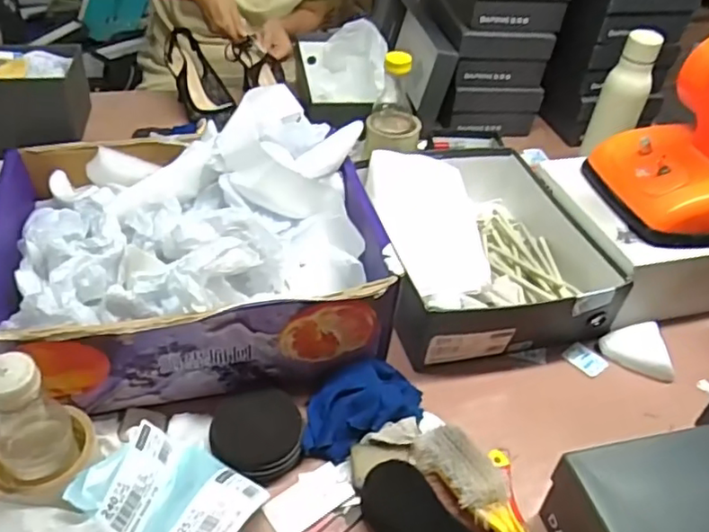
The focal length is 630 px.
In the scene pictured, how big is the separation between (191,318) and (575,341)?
45.3 centimetres

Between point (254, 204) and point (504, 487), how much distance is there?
1.317 feet

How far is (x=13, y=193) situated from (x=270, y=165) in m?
0.297

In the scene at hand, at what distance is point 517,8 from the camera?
993 millimetres

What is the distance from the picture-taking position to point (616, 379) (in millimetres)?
732

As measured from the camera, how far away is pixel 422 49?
3.857 ft

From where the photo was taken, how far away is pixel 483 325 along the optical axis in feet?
2.264

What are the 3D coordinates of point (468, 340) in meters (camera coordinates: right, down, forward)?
(0.126, 0.082, 0.697)

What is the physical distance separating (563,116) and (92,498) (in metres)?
0.924

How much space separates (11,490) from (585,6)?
988 mm

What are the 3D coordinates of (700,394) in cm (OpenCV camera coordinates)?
(38.7, 14.4, 71.6)

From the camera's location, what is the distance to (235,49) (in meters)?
1.124

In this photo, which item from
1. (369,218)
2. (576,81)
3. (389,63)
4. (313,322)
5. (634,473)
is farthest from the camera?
(576,81)

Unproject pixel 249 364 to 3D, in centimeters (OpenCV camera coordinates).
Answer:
(-10.9, 10.1, 64.4)

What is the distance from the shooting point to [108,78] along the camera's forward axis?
248.5 centimetres

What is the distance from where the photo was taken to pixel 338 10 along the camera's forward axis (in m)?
2.757

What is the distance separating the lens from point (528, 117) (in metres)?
1.111

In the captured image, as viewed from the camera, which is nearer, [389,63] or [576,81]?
[389,63]

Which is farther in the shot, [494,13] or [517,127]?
[517,127]

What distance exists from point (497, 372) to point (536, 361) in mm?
52

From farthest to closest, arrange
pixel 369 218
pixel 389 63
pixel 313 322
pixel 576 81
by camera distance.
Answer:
1. pixel 576 81
2. pixel 389 63
3. pixel 369 218
4. pixel 313 322

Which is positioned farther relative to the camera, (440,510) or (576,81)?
(576,81)

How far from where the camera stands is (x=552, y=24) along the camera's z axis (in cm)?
101.2
